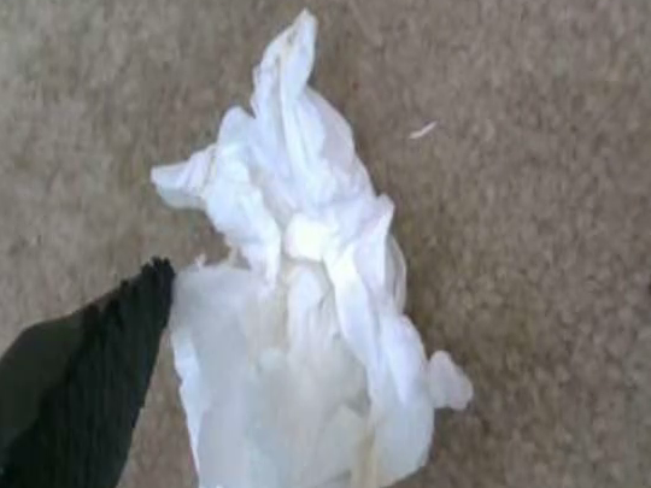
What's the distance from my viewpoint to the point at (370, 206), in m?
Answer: 0.129 m.
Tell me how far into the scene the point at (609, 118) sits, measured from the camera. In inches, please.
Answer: 4.8 in.
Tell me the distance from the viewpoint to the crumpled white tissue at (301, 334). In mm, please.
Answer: 132 mm.
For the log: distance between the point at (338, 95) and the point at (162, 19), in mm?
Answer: 64 mm.
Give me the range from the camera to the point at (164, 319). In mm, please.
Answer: 128 mm.
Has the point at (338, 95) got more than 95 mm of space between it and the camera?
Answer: Yes.
